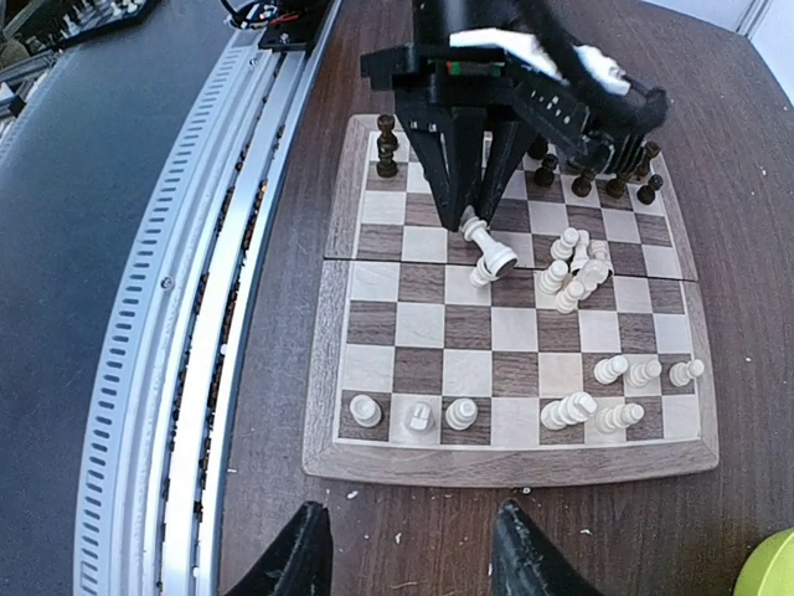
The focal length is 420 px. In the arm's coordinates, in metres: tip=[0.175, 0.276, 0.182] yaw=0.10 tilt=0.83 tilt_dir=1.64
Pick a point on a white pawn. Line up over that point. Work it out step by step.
White pawn: pixel (685, 371)
Spot straight below the gripper: (401, 490)
Offset right in the image ≈ 0.191 m
Offset up in the image ≈ 0.058 m
Image right, in the arm's axes = (cos(yaw), sin(yaw)) = (cos(0.10), sin(0.10)) = (0.995, 0.100)
Image up, in the arm's axes = (-sin(yaw), cos(yaw)) = (-0.100, 0.995)
Move = offset right × image right + offset up × image up = 0.191 × (0.995, 0.100) + 0.058 × (-0.100, 0.995) = (0.184, 0.077) m
Goal = tip + move = (0.175, 0.276) + (0.184, 0.077) = (0.359, 0.353) m
Distance to move = √(0.184² + 0.077²) = 0.199 m
Lined up before the move (within 0.02 m)? 0.199 ≥ 0.02, so no
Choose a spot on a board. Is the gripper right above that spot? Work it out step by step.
Board: pixel (406, 334)
Spot straight below the gripper: (401, 490)
Offset right in the image ≈ 0.004 m
Offset up in the image ≈ 0.097 m
Image right, in the arm's axes = (cos(yaw), sin(yaw)) = (cos(0.10), sin(0.10)) = (0.995, 0.100)
Image up, in the arm's axes = (-sin(yaw), cos(yaw)) = (-0.100, 0.995)
Move = offset right × image right + offset up × image up = 0.004 × (0.995, 0.100) + 0.097 × (-0.100, 0.995) = (-0.006, 0.097) m
Goal = tip + move = (0.175, 0.276) + (-0.006, 0.097) = (0.169, 0.373) m
Distance to move = √((-0.006)² + 0.097²) = 0.097 m
Lined up (within 0.02 m)? 0.097 ≥ 0.02, so no
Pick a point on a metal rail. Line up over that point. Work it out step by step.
Metal rail: pixel (158, 433)
Spot straight below the gripper: (401, 490)
Offset right in the image ≈ -0.178 m
Offset up in the image ≈ 0.028 m
Image right, in the arm's axes = (cos(yaw), sin(yaw)) = (cos(0.10), sin(0.10)) = (0.995, 0.100)
Image up, in the arm's axes = (-sin(yaw), cos(yaw)) = (-0.100, 0.995)
Move = offset right × image right + offset up × image up = -0.178 × (0.995, 0.100) + 0.028 × (-0.100, 0.995) = (-0.180, 0.010) m
Goal = tip + move = (0.175, 0.276) + (-0.180, 0.010) = (-0.005, 0.286) m
Distance to move = √((-0.180)² + 0.010²) = 0.180 m
Lined up before the move (within 0.02 m)? 0.180 ≥ 0.02, so no
